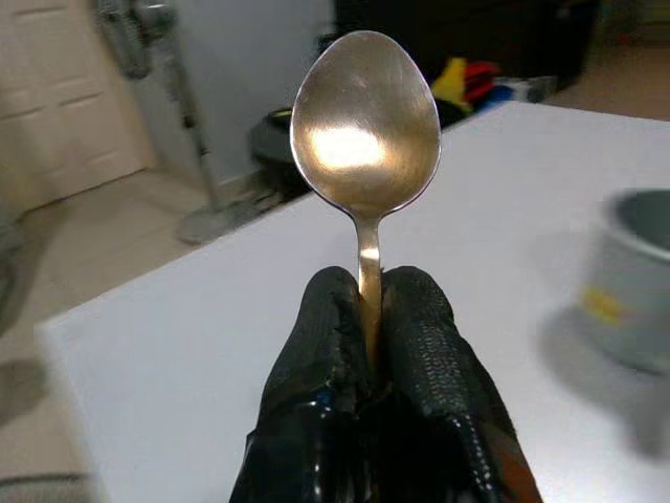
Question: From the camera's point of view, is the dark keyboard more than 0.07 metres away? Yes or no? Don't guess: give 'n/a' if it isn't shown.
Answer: n/a

Question: How far away from the viewer does the metal spoon sit (m)? Roughly is fine. Don't guess: give 'n/a' if it isn't shown.
Answer: Approximately 0.12 metres

